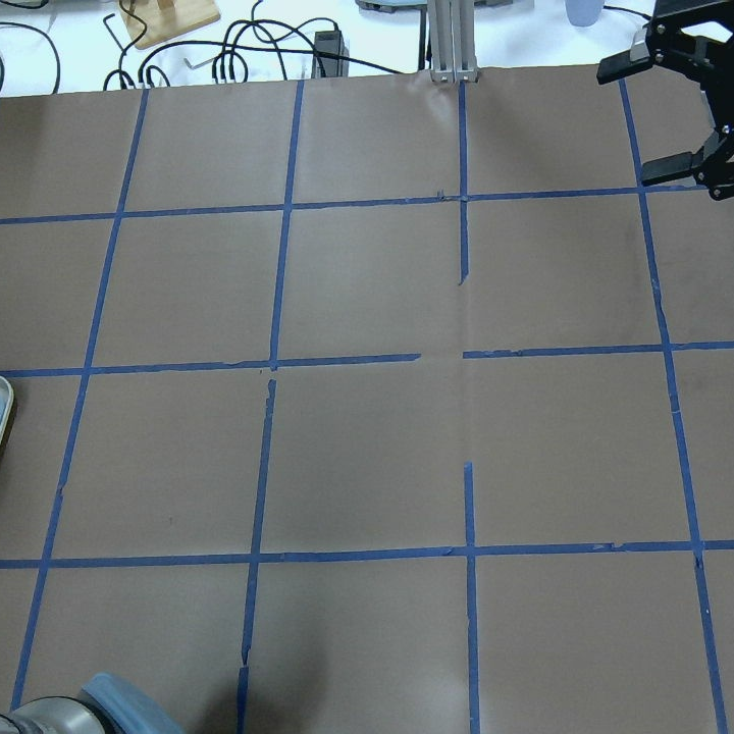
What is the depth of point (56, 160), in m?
1.051
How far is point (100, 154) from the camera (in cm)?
104.8
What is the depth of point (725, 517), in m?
0.784
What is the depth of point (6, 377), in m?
0.902
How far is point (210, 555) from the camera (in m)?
0.800
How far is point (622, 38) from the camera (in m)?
1.196
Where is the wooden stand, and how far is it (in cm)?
(148, 22), 125.3 cm
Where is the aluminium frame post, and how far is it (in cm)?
(452, 22), 97.1 cm
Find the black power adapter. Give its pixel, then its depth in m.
(330, 57), 1.181 m
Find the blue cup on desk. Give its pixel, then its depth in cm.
(580, 12), 118.7 cm
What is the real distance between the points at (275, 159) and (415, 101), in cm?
22.3
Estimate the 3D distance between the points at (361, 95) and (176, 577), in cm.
72.3
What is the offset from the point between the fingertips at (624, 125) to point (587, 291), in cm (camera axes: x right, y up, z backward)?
4.9, -7.8, -39.3
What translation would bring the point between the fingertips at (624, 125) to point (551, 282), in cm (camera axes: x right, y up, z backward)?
0.3, -6.7, -40.0
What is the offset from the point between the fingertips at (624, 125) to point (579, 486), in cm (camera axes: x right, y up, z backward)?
2.0, -31.1, -28.8
